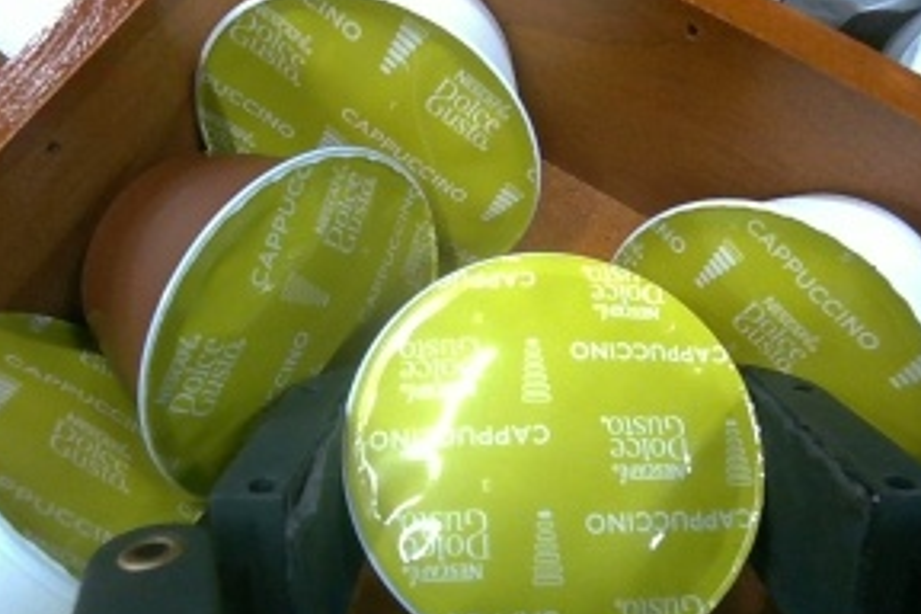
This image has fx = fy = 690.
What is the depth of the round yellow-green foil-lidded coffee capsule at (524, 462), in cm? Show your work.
Physical span ≈ 4.7 cm
Endpoints: (346, 462), (759, 462)
Span in the image = 759 − 346 = 413 px
Depth = focal length × physical span ÷ span in the image = 690 × 4.7 ÷ 413 = 7.9 cm
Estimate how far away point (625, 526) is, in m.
0.074
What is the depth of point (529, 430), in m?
0.075
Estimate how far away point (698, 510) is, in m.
0.076
